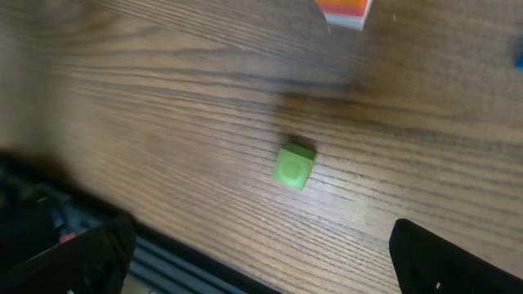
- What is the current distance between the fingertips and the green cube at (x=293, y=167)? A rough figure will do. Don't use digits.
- Four inches.
